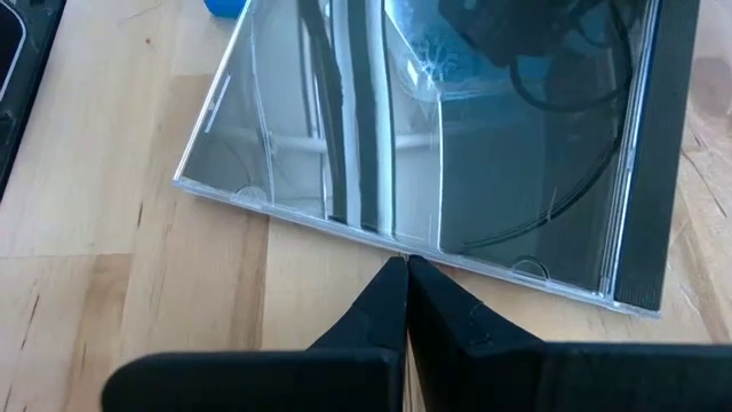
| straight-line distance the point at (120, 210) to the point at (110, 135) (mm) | 29 |
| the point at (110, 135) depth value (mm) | 124 |
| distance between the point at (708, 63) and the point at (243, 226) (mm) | 162 |
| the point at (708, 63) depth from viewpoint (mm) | 124 |
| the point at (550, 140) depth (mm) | 114 |
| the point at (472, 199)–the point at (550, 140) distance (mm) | 31 |
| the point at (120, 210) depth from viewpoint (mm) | 114 |
